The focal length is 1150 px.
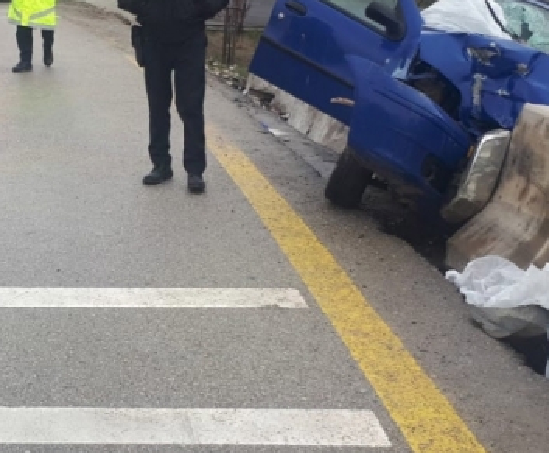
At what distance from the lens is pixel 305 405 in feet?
13.8

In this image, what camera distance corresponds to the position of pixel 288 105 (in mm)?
10072

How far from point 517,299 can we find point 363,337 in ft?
2.27

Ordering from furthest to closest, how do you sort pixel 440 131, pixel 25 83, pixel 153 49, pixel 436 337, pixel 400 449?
pixel 25 83 > pixel 153 49 > pixel 440 131 > pixel 436 337 > pixel 400 449

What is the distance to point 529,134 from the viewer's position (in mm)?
5810

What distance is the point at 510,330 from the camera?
5048 millimetres

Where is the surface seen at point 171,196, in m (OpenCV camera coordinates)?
(-0.66, -0.19, 7.38)

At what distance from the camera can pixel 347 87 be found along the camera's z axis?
23.0 feet

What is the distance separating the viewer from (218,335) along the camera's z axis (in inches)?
192

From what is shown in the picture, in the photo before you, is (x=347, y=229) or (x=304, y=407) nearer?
(x=304, y=407)

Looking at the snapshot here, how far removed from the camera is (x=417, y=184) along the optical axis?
6.28 meters

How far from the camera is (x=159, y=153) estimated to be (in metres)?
7.68

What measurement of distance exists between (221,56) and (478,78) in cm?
1142

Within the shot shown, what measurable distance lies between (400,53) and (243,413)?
307 centimetres

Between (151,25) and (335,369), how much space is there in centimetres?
344

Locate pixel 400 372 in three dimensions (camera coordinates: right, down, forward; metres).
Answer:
(0.49, 0.57, 4.60)

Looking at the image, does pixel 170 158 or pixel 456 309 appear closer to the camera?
pixel 456 309

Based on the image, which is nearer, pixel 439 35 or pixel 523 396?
pixel 523 396

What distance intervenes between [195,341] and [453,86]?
8.27 feet

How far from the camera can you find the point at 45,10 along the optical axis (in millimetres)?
12567

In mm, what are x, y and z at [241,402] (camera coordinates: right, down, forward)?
(-121, 637, 4197)

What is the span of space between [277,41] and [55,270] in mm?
2534

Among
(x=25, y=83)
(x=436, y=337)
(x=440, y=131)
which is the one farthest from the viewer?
(x=25, y=83)
